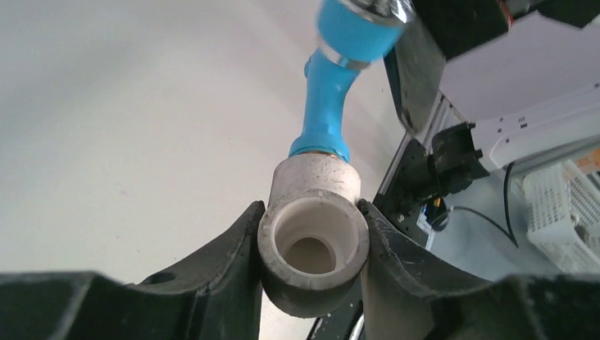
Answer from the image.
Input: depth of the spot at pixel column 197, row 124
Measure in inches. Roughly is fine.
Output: 17 inches.
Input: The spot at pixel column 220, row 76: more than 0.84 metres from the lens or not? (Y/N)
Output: N.
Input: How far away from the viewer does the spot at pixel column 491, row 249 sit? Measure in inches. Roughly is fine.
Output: 27 inches.
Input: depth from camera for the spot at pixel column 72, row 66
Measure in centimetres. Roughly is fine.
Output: 39 centimetres.
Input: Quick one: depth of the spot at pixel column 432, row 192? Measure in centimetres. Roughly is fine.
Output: 57 centimetres.
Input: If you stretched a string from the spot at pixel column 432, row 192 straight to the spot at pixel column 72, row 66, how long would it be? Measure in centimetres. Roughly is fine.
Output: 52 centimetres.
